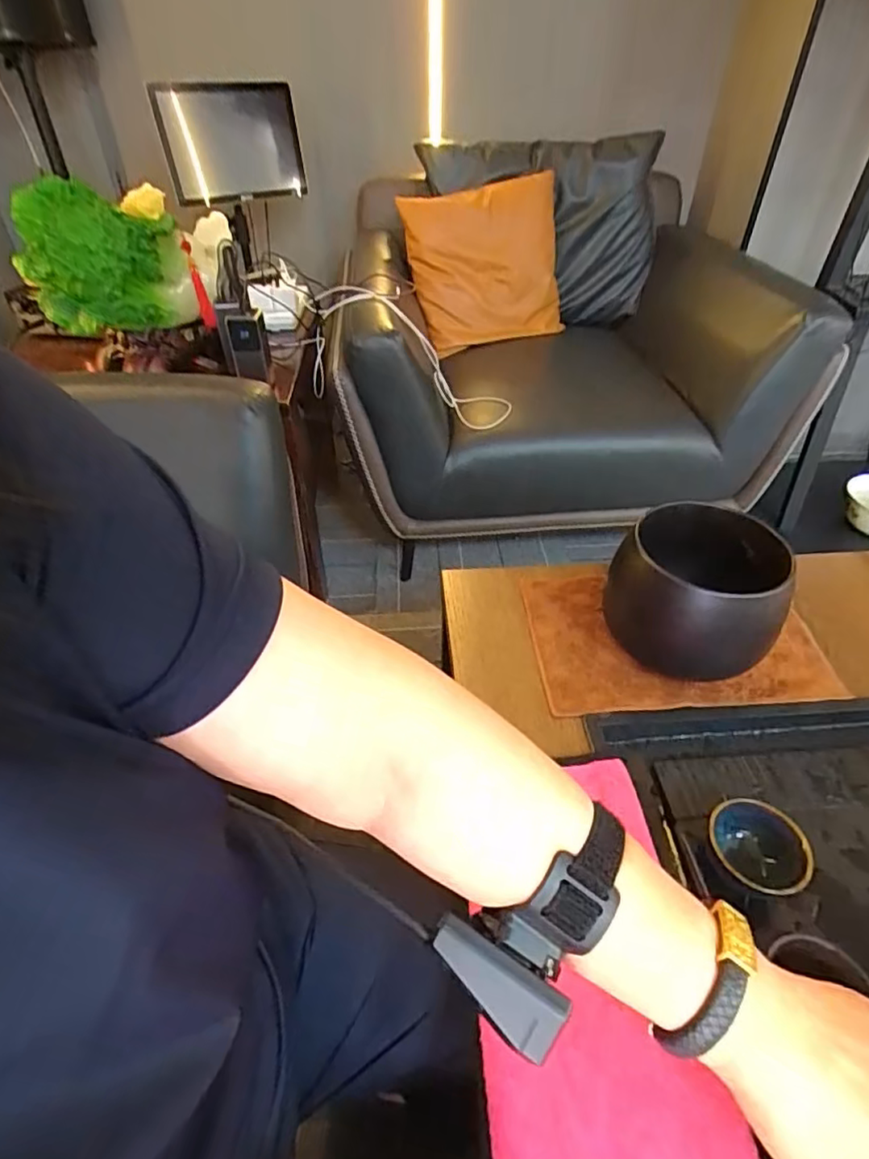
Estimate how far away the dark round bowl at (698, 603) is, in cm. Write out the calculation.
Opposite edges: (603, 592), (794, 592)
Real size ~ 17.2 cm
Size in the image = 794 - 603 = 191 px
Focal length ~ 580 px
Depth = focal length * real size / size in the image = 580 * 17.2 / 191 = 52.2 cm
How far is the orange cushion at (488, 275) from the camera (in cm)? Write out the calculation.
Opposite edges: (473, 189), (502, 341)
Real size ~ 36.2 cm
Size in the image = sqrt((502 - 473)**2 + (341 - 189)**2) = 155 px
Depth = focal length * real size / size in the image = 580 * 36.2 / 155 = 135.5 cm
